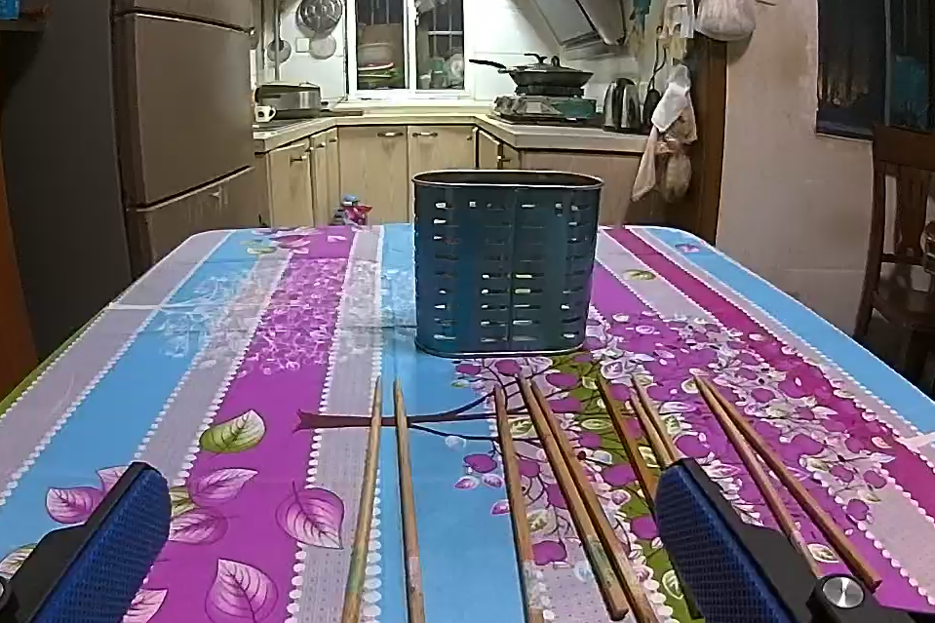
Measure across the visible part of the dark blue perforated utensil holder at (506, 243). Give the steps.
Real size ≈ 14.3 cm
Edges: (415, 263), (593, 263)
Apparent size = 593 - 415 = 178 px
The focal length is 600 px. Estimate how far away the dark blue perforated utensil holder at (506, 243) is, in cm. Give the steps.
Distance from the camera = focal length × real size / apparent size = 600 × 14.3 / 178 = 48.2 cm
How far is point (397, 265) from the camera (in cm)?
72.4
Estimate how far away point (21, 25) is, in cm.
82.0
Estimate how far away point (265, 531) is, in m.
0.293
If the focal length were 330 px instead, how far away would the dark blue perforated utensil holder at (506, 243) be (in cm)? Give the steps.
Distance from the camera = focal length × real size / apparent size = 330 × 14.3 / 178 = 26.5 cm
